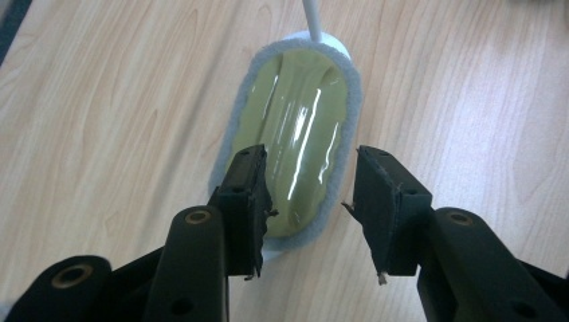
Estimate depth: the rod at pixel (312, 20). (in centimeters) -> 18.3 centimeters, roughly.
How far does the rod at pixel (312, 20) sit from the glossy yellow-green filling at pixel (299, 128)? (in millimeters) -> They're about 70 millimeters apart.
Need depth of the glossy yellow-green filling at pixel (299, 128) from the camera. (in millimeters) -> The depth is 173 millimeters.
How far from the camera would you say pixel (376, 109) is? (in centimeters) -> Looks like 21.8 centimeters.
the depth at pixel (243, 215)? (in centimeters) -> I'd estimate 7.8 centimeters.
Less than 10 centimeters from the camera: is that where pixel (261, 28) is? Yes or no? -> no
